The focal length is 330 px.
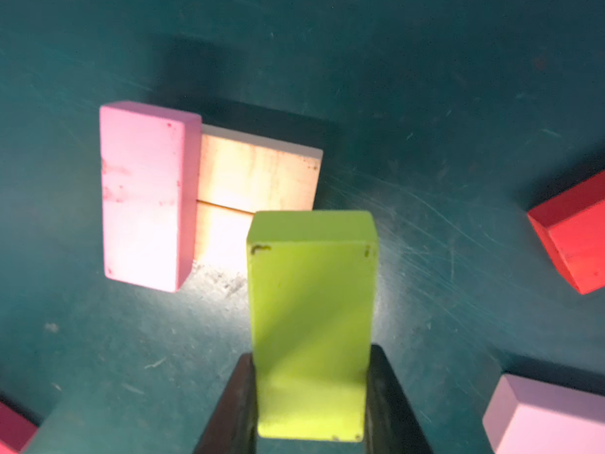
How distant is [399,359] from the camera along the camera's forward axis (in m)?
0.163

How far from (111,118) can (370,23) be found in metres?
0.090

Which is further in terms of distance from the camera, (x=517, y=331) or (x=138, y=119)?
(x=517, y=331)

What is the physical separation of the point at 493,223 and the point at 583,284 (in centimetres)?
3.3

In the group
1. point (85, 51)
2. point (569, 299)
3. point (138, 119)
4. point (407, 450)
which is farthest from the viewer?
point (569, 299)

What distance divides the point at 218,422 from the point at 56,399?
0.611ft

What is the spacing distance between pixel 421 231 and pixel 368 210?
0.023 meters

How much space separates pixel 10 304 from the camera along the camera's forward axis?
17.8 centimetres

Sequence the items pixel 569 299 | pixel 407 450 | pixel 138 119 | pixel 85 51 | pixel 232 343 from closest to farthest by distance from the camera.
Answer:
pixel 407 450 < pixel 138 119 < pixel 85 51 < pixel 569 299 < pixel 232 343

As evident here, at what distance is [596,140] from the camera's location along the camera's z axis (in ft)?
0.375

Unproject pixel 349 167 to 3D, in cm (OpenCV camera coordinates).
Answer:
(1.8, -2.3, 12.8)

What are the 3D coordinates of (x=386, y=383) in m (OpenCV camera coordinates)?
(0.020, 0.033, 0.084)

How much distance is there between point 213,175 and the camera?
11.9 centimetres

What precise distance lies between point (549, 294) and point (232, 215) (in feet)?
0.427

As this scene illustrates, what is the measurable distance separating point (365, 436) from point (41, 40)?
17.1cm

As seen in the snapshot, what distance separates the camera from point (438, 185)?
127 mm

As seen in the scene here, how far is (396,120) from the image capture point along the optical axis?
0.388ft

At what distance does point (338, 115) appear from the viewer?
120 mm

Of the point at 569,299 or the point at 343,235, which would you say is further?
the point at 569,299

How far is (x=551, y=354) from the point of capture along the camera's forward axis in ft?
0.500

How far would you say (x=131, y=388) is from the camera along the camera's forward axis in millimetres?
192

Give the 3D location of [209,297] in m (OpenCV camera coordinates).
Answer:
(-0.044, 0.029, 0.161)

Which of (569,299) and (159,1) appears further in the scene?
(569,299)
